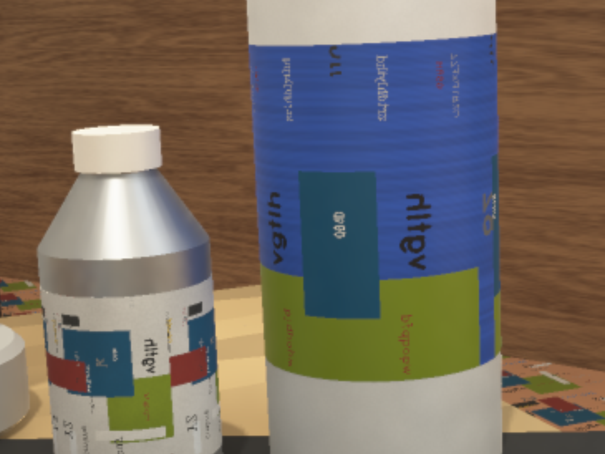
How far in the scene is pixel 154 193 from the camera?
0.460m

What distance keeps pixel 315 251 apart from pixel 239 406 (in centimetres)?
13.8

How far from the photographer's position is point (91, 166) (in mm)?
457

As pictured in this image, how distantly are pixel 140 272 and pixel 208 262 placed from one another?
3.1cm

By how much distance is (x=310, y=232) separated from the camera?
1.528 ft

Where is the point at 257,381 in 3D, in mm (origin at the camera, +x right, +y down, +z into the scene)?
(-20, 70, 617)

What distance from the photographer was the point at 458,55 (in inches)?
18.00

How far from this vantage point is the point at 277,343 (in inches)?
19.21

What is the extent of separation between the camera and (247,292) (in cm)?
80.3

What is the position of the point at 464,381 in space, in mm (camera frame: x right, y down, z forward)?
(57, 54, 477)

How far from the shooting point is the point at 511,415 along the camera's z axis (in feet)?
1.819

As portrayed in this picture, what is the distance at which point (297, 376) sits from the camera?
1.577 feet

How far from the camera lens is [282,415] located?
49.2 cm

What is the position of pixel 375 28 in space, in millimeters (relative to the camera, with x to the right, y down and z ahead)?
(24, -64, 447)
